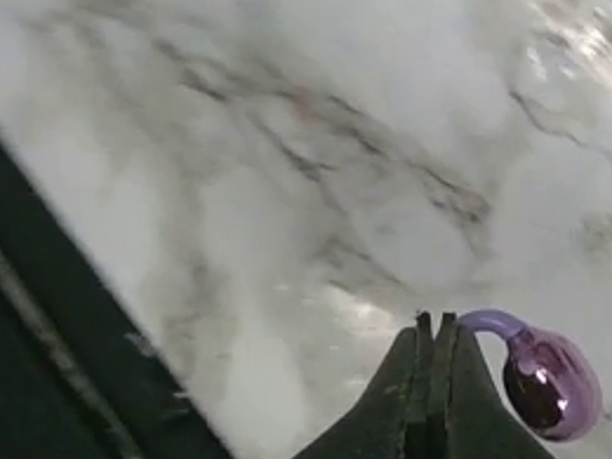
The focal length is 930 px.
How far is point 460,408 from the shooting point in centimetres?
10.7

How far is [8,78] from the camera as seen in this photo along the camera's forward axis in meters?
0.345

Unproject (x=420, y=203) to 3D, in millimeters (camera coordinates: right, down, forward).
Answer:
(37, -8, 295)

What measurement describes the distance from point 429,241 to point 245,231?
6.2cm

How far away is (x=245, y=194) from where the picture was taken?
1.034ft

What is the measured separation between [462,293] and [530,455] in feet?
0.661

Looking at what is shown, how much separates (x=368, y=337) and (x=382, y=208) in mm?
42

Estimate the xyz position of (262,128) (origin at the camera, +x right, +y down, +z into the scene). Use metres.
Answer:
(-0.013, -0.033, 0.314)

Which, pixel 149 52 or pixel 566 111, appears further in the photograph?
pixel 149 52

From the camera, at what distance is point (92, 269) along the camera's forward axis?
334 mm

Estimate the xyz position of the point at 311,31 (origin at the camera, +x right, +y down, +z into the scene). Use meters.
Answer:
(0.003, -0.065, 0.308)

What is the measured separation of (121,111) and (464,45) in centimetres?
12.0

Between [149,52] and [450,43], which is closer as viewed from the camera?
[450,43]

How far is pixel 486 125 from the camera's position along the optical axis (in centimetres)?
28.9

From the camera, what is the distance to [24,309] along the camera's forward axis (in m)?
0.343

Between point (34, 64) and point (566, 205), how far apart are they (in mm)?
190

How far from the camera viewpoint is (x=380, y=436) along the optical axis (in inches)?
3.91

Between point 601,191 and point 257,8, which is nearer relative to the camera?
point 601,191

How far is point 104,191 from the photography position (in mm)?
332

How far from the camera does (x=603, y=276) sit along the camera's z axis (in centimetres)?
27.6

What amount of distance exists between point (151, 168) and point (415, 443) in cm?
24.1
